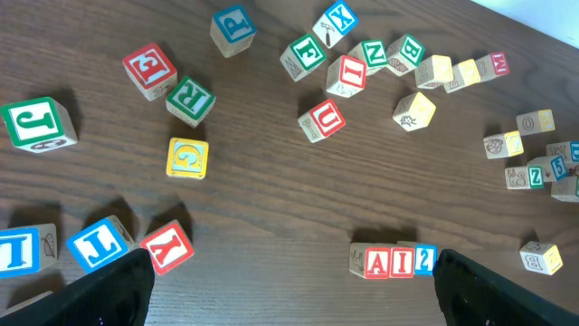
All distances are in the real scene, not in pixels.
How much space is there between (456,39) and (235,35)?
31.8 centimetres

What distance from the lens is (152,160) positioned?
0.25 metres

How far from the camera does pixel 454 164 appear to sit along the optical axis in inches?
14.88

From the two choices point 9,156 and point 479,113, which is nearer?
point 9,156

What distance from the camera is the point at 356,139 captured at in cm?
32.9

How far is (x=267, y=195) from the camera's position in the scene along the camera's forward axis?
287mm

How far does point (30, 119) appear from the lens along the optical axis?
202 millimetres

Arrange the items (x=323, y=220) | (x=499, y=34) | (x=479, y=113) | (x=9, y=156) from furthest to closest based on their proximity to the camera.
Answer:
(x=499, y=34), (x=479, y=113), (x=323, y=220), (x=9, y=156)

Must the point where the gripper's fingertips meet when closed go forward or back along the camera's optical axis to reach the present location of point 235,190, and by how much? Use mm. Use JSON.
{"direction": "forward", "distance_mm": 182}

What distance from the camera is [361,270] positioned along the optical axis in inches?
11.36

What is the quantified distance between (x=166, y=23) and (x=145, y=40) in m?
0.03

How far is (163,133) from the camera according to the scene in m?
0.26

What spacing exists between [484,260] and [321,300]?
238 mm

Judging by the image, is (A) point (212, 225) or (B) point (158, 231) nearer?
(B) point (158, 231)

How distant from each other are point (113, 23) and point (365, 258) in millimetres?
314

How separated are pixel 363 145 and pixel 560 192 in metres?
0.34

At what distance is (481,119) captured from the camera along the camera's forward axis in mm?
405

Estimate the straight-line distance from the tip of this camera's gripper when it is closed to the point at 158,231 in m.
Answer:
0.16

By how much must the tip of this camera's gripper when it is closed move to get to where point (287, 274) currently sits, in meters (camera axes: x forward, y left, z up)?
(0.191, 0.004, -0.075)

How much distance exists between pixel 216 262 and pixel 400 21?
354 millimetres

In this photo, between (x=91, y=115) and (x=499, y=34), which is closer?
(x=91, y=115)

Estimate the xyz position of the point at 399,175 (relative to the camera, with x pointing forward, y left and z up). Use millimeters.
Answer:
(345, -126, -14)

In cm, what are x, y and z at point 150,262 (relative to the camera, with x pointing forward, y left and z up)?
(9.7, 4.7, -3.3)

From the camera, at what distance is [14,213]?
0.22 metres

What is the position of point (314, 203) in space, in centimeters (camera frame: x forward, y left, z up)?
(30.4, -2.3, -4.1)

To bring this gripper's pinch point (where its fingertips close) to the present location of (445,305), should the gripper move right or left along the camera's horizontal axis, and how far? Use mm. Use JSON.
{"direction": "right", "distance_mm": 47}

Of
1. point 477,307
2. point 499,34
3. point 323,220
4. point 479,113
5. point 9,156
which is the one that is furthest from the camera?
point 499,34
